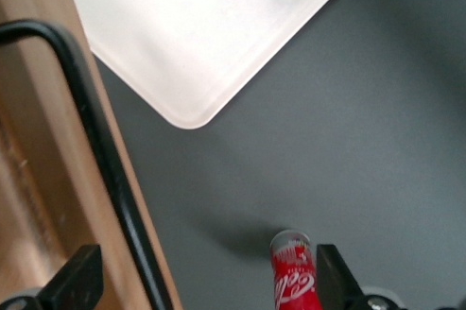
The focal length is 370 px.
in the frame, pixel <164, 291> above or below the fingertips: below
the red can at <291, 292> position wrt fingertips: 71 mm to the right / 136 mm down / 187 mm forward
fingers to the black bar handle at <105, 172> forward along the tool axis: 7 mm
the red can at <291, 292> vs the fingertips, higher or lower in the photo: lower
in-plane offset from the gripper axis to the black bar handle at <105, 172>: 44 mm to the left / 32 mm up
